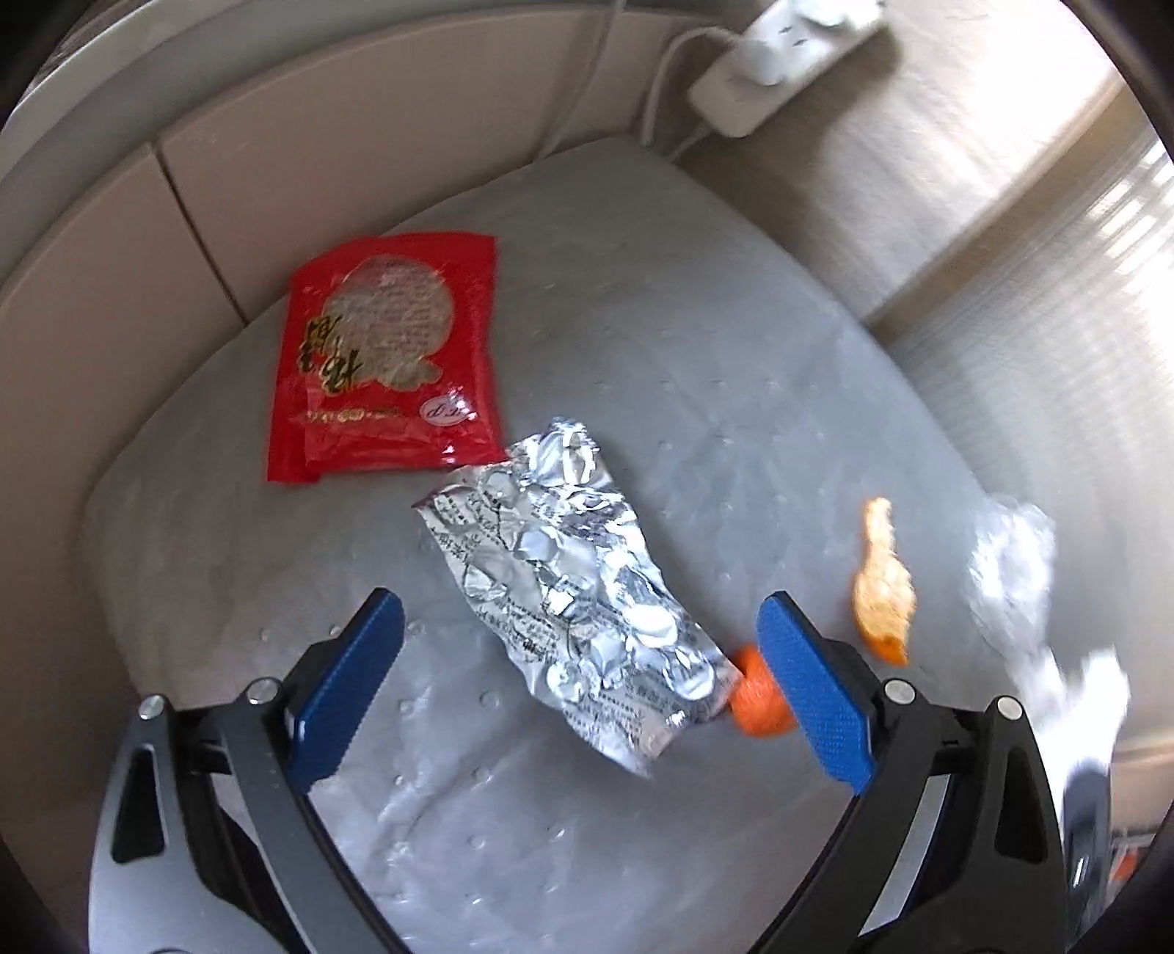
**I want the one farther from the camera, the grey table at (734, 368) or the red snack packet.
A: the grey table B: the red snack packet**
A

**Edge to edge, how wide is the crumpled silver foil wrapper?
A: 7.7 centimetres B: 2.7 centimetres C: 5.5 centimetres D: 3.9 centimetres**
C

